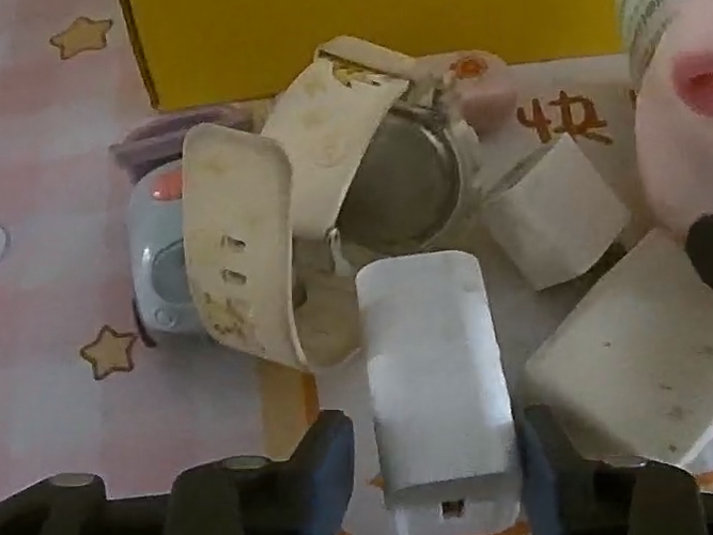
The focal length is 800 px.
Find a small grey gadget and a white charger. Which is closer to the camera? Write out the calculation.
Small grey gadget: at (159, 268), depth ~ 16.8 cm
White charger: at (437, 369), depth ~ 14.4 cm
Comparison: 14.4 < 16.8
Answer: white charger
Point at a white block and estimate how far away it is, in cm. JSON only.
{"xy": [651, 352], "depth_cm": 16.9}
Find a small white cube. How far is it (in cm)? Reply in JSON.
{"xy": [561, 198], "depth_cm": 19.4}
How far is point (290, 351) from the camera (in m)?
0.147
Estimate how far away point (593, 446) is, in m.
0.159
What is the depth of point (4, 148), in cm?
24.0
